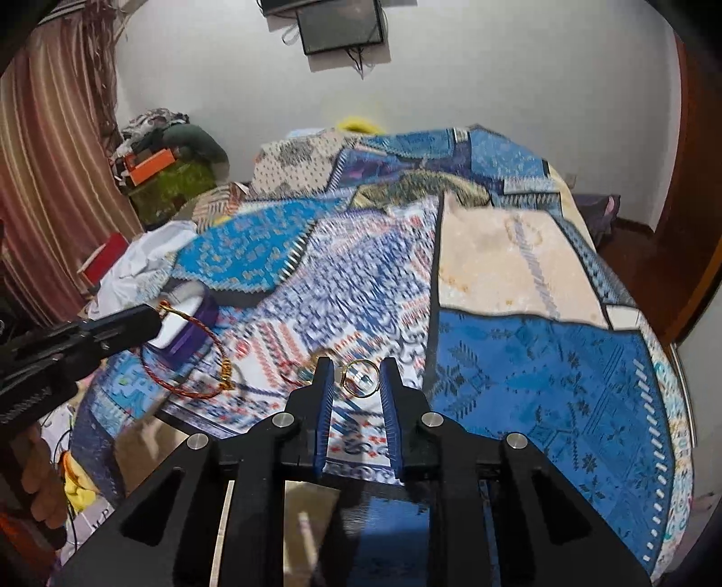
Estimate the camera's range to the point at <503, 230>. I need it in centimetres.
Close to 27.6 centimetres.
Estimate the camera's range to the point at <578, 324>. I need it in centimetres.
Close to 16.8 centimetres.
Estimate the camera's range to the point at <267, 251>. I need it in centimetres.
Close to 35.3 centimetres.
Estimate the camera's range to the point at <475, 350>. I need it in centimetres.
Close to 16.4 centimetres.
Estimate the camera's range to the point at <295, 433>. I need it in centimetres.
Close to 7.3 centimetres.
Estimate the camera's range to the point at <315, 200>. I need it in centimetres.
Close to 48.9 centimetres.
